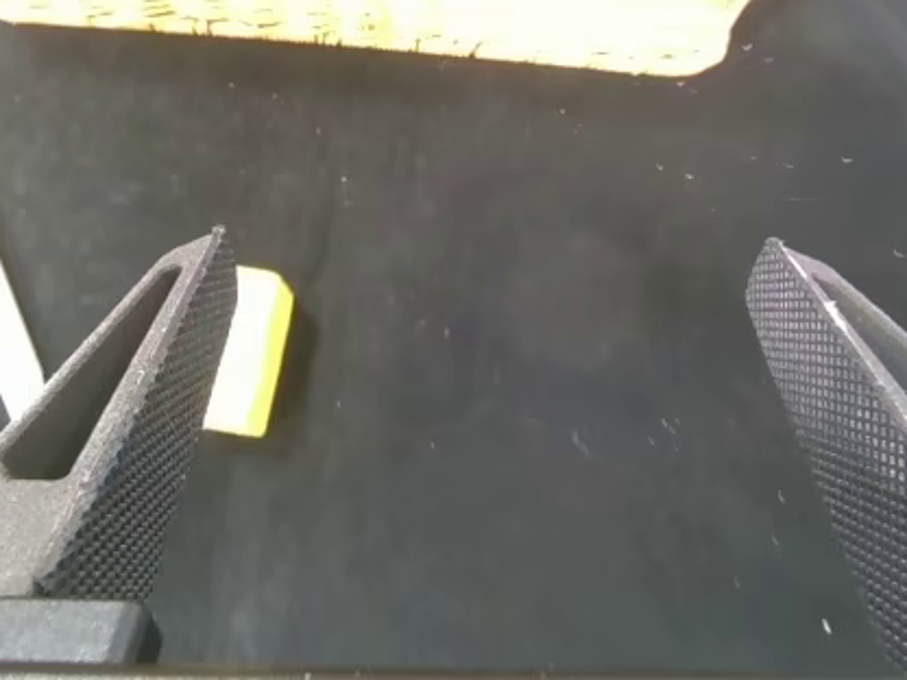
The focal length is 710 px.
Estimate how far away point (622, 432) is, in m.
0.314
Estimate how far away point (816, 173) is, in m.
0.347
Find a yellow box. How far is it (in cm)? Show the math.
Position in the image: (247, 349)
Edges: (234, 435), (269, 271)
Apparent size = √((269 - 234)² + (435 - 271)²) = 168 px
Actual size ≈ 7.0 cm
Depth = focal length · actual size / apparent size = 710 · 7.0 / 168 = 29.6 cm
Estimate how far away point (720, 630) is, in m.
0.292
